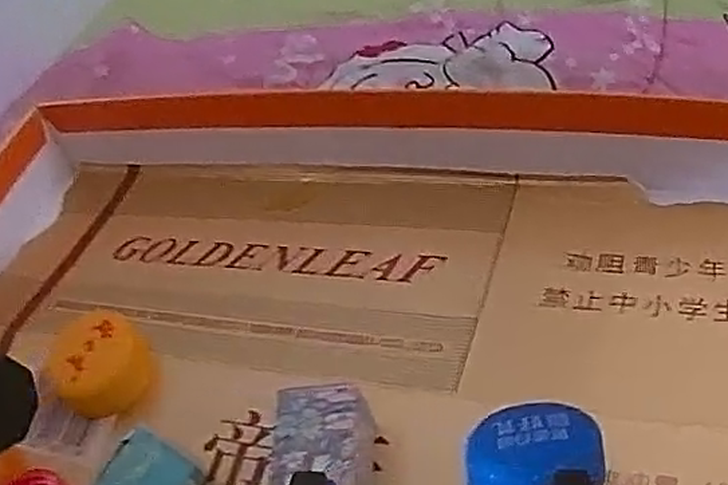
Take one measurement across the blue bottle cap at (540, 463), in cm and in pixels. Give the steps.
Physical span ≈ 3.0 cm
Edges: (465, 463), (605, 463)
Span in the image = 605 - 465 = 140 px
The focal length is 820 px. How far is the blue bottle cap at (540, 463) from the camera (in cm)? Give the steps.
Distance = focal length · physical span / span in the image = 820 · 3.0 / 140 = 17.6 cm
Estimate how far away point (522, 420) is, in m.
0.177
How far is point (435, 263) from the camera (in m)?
0.241
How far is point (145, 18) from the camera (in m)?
0.401
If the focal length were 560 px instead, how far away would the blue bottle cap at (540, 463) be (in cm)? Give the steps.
Distance = focal length · physical span / span in the image = 560 · 3.0 / 140 = 12.0 cm
